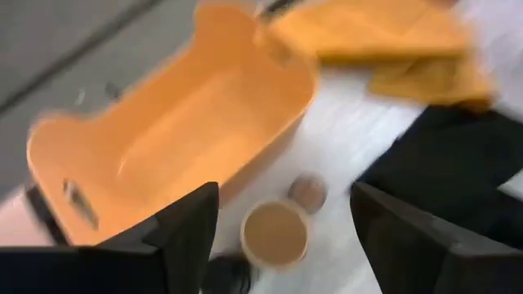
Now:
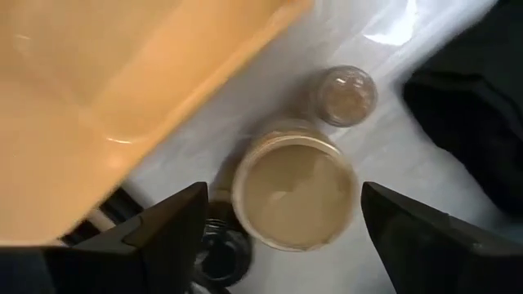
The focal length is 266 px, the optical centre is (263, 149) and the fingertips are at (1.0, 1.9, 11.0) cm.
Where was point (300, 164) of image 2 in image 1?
[281, 218]
